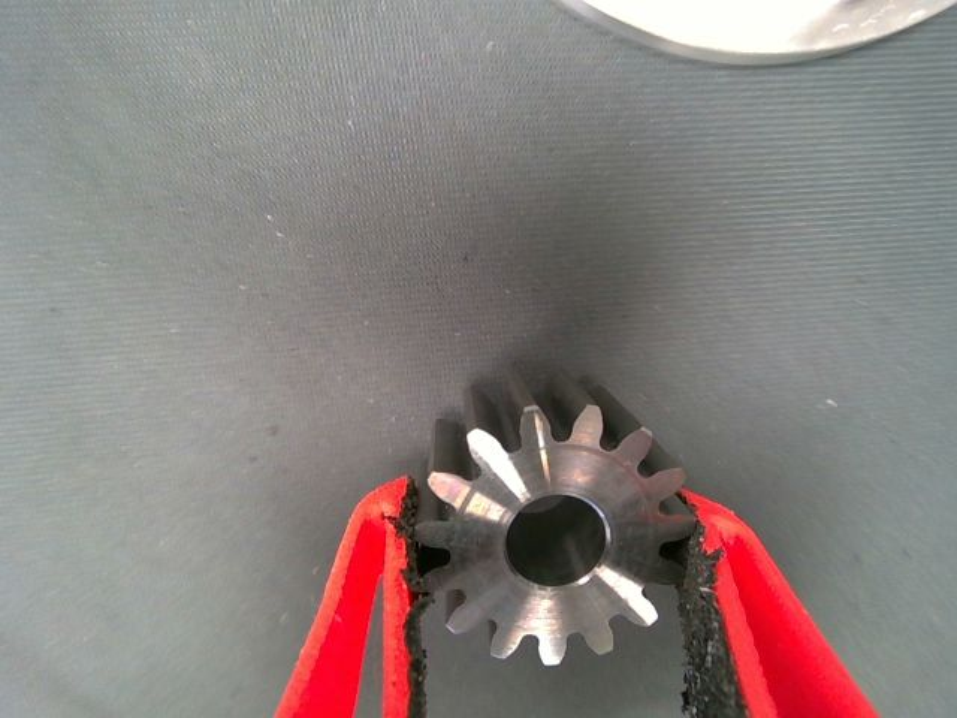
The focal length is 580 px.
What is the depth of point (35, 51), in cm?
9.5
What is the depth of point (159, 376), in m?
0.11
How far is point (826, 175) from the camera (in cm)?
11.2
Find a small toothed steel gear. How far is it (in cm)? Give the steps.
Location: (557, 530)
Edge pixels: (440, 498), (665, 543)
Size in the image = √((665 - 440)² + (543 - 498)²) = 229 px
Real size ≈ 3.3 cm
Distance = focal length · real size / size in the image = 580 · 3.3 / 229 = 8.4 cm
